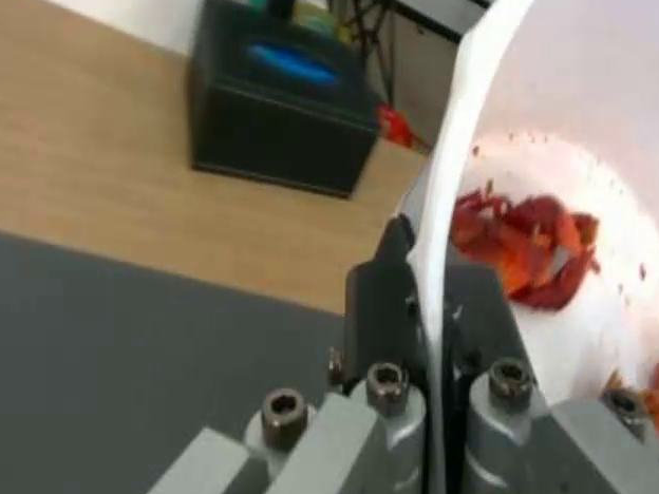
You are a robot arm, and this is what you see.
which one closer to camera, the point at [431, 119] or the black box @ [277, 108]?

the black box @ [277, 108]

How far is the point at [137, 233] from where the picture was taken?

~54.6 cm

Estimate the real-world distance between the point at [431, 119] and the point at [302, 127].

~222.0 cm

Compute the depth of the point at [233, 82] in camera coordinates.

~53.4 cm

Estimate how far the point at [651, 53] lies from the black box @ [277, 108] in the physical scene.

~41.9 cm

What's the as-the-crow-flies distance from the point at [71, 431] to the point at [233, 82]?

~28.4 cm

